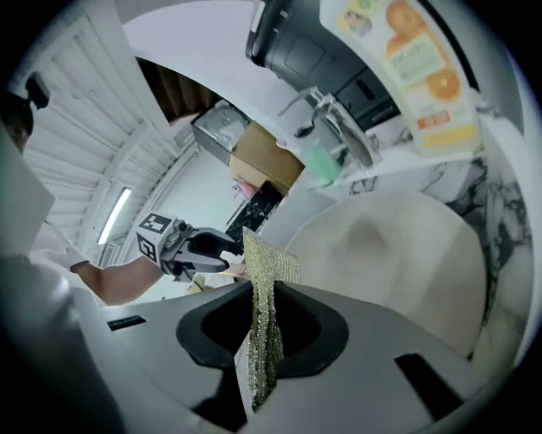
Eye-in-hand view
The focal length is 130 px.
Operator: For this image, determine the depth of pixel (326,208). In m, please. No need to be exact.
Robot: Around 0.38 m.
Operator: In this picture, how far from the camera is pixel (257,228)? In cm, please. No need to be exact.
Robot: That's 82 cm.
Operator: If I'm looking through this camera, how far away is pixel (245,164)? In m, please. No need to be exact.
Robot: The depth is 0.75 m.
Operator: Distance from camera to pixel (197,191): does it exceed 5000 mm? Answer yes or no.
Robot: no
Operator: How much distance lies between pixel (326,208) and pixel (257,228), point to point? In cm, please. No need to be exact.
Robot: 52 cm
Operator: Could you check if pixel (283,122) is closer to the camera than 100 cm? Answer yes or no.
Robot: yes
